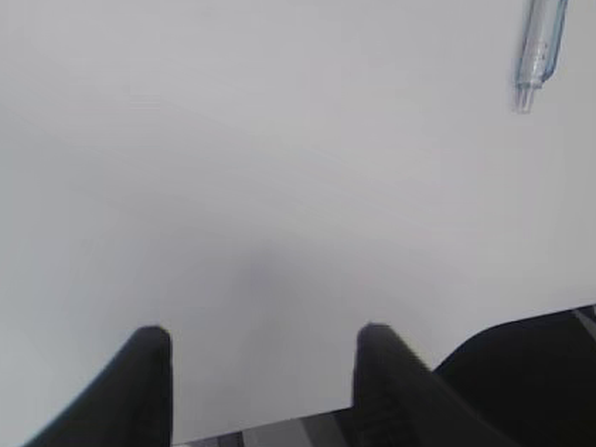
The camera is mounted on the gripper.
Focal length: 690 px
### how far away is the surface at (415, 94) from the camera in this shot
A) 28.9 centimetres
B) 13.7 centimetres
A

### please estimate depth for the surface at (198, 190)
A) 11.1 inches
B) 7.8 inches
A

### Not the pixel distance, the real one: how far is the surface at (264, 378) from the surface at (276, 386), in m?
0.007 metres

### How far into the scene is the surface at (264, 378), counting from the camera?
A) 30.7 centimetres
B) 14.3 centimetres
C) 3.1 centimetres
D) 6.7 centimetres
A

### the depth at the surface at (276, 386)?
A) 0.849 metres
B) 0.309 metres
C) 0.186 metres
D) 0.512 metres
B

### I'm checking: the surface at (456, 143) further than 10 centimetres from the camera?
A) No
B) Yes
B

